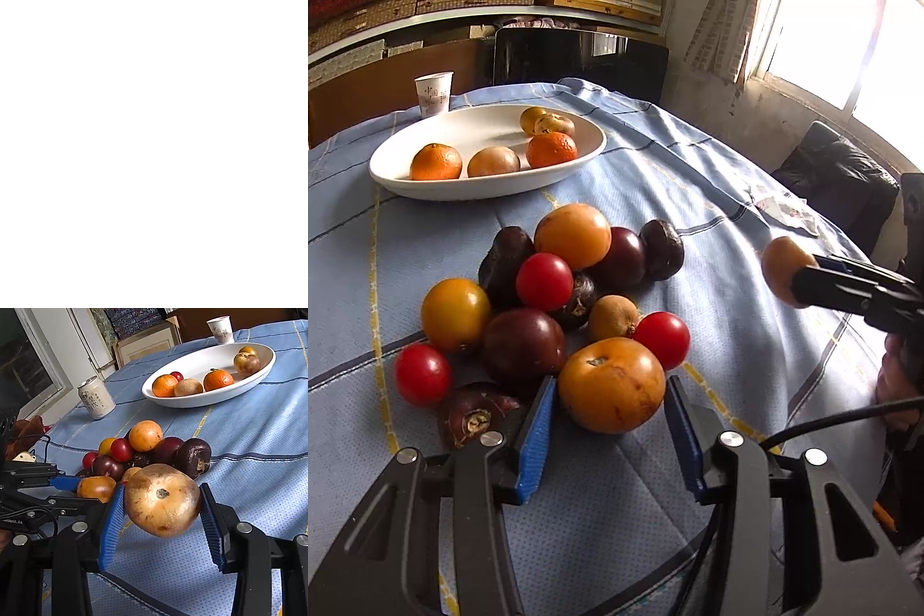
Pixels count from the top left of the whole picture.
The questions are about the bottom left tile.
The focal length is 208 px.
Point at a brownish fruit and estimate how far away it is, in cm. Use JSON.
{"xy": [162, 500], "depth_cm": 10.6}
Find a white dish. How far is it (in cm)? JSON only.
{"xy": [221, 394], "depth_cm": 26.2}
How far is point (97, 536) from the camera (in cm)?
7.4
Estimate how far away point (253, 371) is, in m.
0.298
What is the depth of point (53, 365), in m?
1.415
